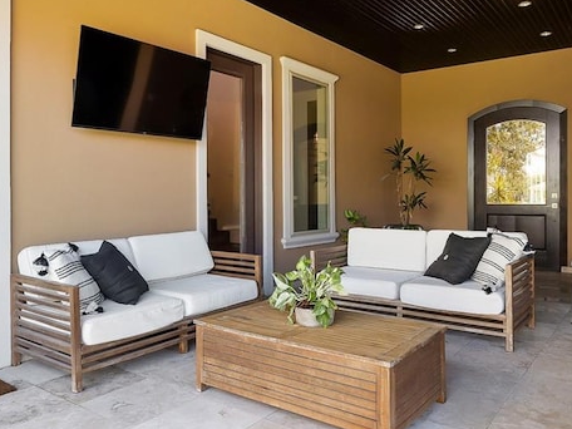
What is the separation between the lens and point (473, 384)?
2.95 m

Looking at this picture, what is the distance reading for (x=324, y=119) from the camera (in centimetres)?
638

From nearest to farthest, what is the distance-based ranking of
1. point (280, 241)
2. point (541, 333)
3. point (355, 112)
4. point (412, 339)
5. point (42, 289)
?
point (412, 339) < point (42, 289) < point (541, 333) < point (280, 241) < point (355, 112)

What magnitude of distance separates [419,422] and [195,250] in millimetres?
2367

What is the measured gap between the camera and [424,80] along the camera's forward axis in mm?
8045

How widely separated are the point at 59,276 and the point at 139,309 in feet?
1.73

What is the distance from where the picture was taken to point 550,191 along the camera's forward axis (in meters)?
7.13

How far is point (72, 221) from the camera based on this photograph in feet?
12.1

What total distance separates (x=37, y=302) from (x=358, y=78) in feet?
17.4

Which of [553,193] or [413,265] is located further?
[553,193]

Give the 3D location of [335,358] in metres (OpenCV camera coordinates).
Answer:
(0.23, 0.66, 2.32)

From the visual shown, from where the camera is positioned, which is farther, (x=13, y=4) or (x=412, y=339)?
(x=13, y=4)

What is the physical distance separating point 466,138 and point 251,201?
13.4ft

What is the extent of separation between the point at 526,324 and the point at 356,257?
59.6 inches

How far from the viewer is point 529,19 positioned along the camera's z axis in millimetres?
5754

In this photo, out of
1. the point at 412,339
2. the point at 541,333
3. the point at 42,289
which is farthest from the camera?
the point at 541,333

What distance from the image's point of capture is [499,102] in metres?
7.43

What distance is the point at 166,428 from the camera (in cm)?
243

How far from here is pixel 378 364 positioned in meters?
2.18

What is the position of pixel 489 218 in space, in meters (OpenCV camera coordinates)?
(3.11, 0.06, 7.62)

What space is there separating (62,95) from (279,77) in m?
2.62

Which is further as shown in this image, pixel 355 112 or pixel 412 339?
pixel 355 112

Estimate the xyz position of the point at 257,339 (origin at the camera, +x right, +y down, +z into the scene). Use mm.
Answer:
(-145, 640, 2583)
